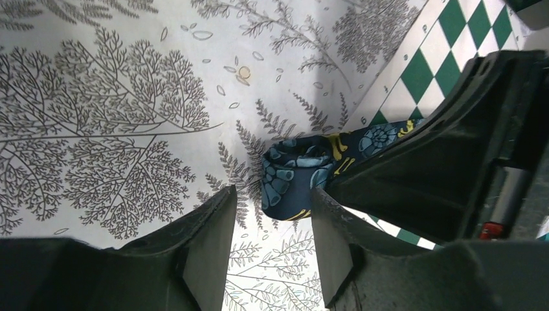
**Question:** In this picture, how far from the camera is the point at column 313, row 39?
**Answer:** Approximately 19.4 centimeters

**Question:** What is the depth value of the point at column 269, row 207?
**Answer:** Approximately 17.0 centimeters

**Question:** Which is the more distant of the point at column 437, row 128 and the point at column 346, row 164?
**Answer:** The point at column 346, row 164

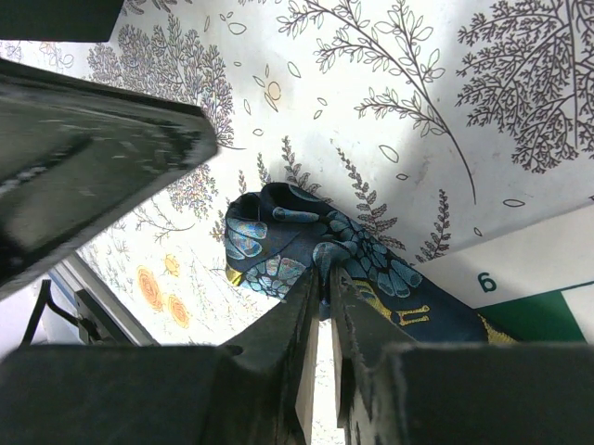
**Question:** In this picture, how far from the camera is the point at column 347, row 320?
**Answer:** Approximately 9.4 centimeters

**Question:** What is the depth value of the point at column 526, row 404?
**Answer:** Approximately 2.9 centimeters

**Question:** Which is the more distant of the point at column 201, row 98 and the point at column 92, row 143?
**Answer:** The point at column 201, row 98

